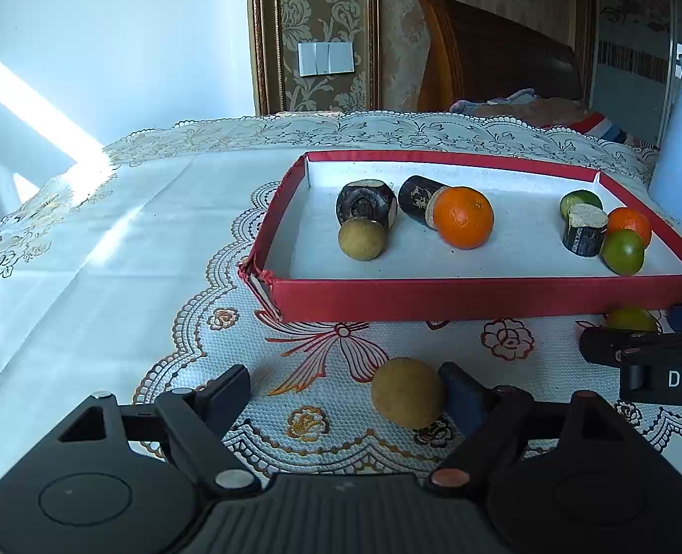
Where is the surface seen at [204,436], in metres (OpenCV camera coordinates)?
(-0.031, 0.036, 0.074)

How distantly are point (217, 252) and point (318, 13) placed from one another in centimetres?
82.5

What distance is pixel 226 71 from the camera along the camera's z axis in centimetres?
73.3

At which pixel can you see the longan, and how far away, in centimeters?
[408,392], 12.5 centimeters

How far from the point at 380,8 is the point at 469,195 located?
96.9 cm

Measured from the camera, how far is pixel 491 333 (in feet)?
0.60

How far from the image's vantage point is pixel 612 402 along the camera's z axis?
0.460ft

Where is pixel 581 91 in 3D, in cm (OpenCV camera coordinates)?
(173.4, -135.1, 199.4)

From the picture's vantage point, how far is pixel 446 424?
5.65 inches

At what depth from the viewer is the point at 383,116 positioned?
57.4cm

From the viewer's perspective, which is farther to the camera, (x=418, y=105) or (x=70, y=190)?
(x=418, y=105)

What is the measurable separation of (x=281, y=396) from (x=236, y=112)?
2.684 ft

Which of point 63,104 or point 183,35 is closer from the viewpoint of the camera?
point 63,104

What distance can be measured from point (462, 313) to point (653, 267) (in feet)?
0.67

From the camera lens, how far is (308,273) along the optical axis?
0.23 meters

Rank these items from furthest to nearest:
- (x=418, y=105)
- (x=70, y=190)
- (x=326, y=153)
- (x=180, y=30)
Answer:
(x=418, y=105), (x=180, y=30), (x=70, y=190), (x=326, y=153)

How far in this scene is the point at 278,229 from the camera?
0.23 meters

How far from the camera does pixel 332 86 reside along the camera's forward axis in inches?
35.30
